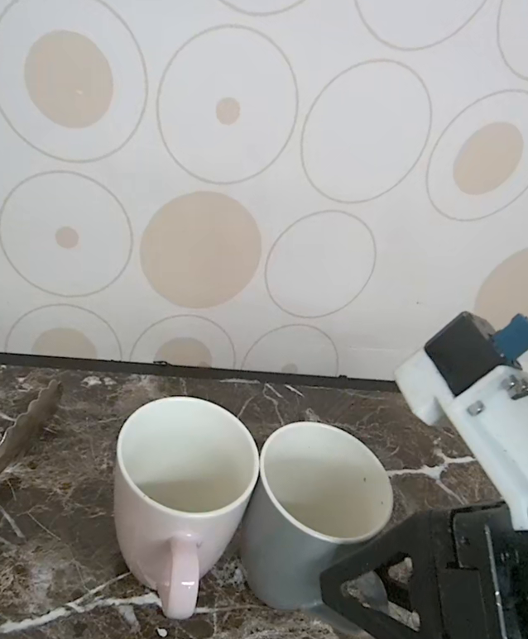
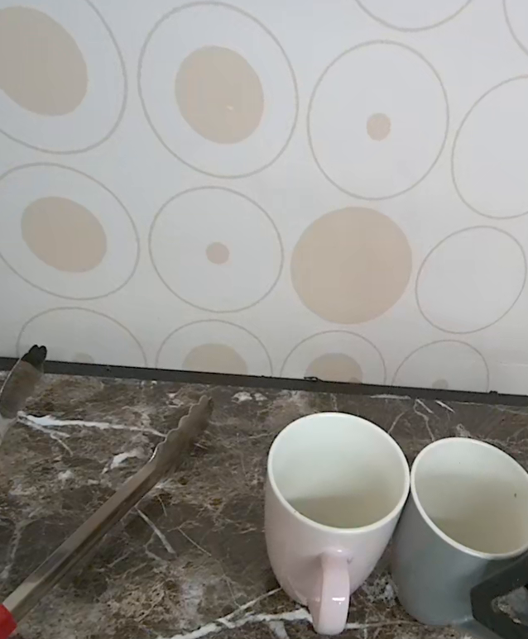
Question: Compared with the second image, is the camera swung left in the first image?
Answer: no

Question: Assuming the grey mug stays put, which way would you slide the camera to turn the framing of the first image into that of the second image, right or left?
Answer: left

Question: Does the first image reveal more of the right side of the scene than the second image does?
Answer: yes

